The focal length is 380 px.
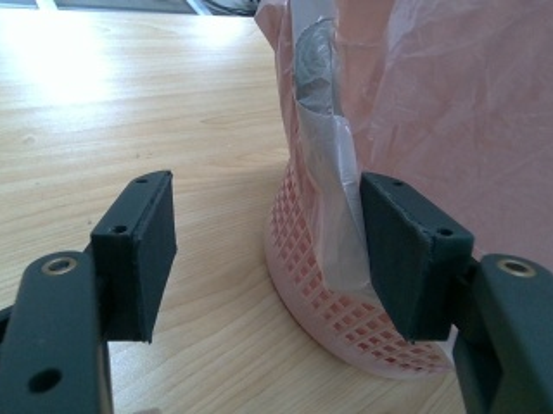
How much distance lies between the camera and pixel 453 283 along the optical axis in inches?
3.18

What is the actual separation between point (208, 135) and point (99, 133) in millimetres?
100

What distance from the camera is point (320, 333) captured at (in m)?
0.248

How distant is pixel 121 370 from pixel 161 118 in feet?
0.756

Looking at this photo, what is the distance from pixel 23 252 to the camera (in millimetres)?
220

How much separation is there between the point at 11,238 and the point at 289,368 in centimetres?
19.7

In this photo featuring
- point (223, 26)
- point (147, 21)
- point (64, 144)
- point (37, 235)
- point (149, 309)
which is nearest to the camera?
point (149, 309)

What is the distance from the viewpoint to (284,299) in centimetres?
26.7

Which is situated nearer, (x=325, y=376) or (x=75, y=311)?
(x=75, y=311)

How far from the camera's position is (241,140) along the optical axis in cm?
37.4

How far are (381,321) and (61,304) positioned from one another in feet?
0.582

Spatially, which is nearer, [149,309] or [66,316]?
[66,316]

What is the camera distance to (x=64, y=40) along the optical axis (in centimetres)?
36.9

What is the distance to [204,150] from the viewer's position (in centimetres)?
34.3

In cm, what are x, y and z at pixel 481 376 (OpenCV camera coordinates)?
(3.6, 3.0, 6.9)

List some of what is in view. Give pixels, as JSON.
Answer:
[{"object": "pink lattice basket", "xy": [325, 299]}]

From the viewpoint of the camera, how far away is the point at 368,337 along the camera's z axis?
21.9 cm

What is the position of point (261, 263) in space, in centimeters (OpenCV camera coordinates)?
(-1.2, 4.3, 28.9)
